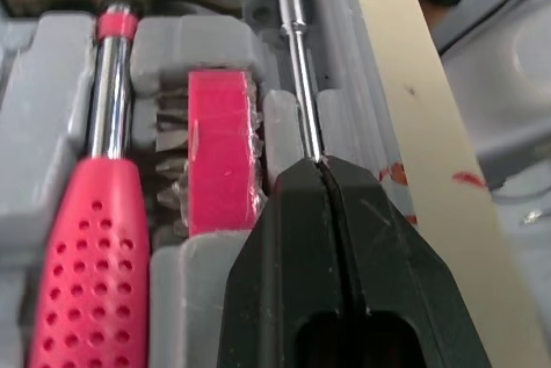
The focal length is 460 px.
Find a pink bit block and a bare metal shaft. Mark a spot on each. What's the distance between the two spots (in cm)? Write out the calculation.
Pink bit block: at (223, 151), depth ≈ 10.7 cm
Bare metal shaft: at (297, 47), depth ≈ 12.8 cm
Offset in the image plane ≈ 3.4 cm
Depth offset = 12.8 - 10.7 = 2.1 cm
Straight-line distance = sqrt(offset in the image plane^2 + depth offset^2) = sqrt(3.4^2 + 2.1^2) = 4.0 cm
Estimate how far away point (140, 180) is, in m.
0.109
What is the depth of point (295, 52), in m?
0.127
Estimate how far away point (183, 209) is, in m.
0.102
